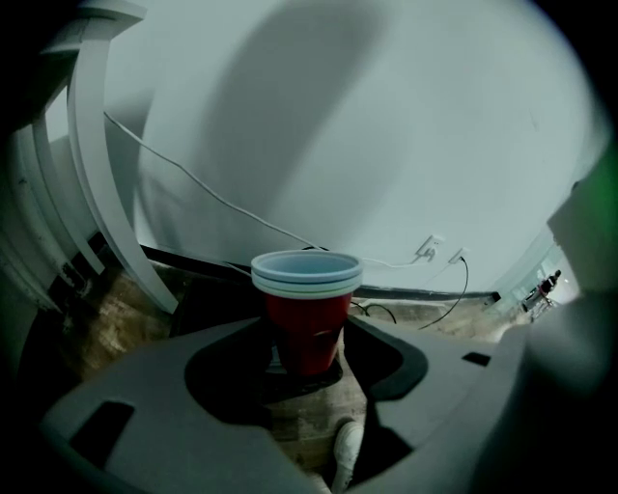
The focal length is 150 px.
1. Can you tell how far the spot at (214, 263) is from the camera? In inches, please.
Around 18.6 inches
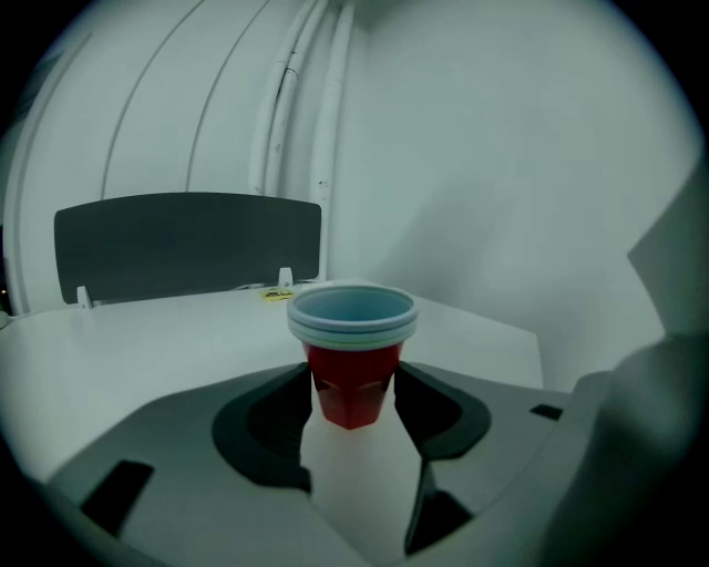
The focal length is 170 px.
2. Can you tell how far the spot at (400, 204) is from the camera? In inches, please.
Around 22.6 inches
